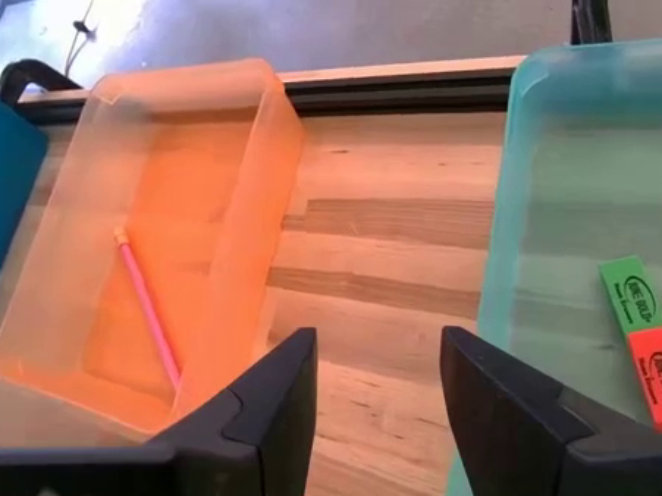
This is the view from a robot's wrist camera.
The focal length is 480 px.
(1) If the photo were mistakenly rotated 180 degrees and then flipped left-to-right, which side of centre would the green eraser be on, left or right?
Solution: right
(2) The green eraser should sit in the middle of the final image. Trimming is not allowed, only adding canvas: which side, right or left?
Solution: right
